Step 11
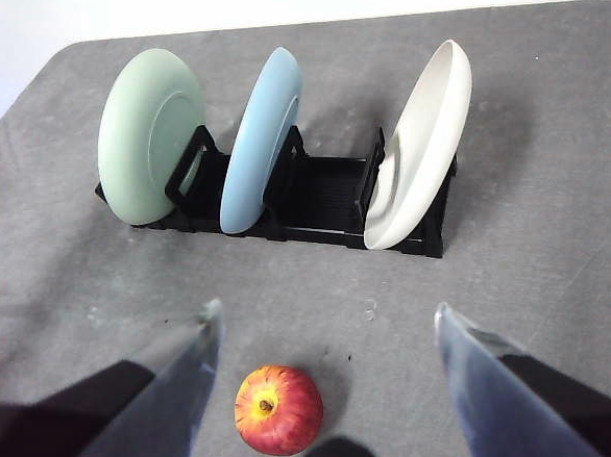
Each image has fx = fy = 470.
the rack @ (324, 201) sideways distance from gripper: left 8 millimeters
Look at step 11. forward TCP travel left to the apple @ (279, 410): 179 millimeters
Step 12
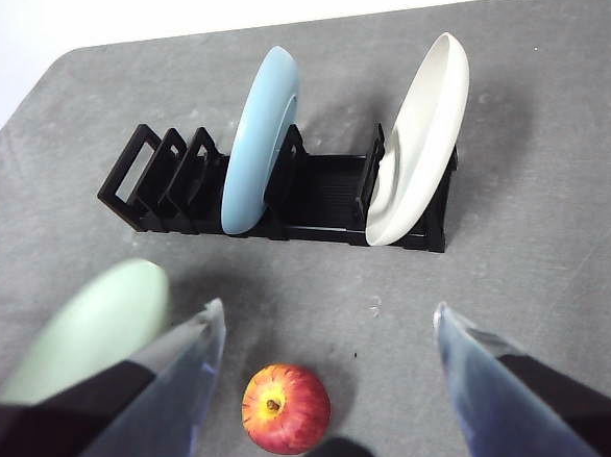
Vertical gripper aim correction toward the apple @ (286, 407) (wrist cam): down
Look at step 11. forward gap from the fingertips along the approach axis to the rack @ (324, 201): 405 millimeters
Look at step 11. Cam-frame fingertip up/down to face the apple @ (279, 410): down
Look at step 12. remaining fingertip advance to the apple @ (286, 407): 179 millimeters
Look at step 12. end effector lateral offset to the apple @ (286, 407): left 34 millimeters
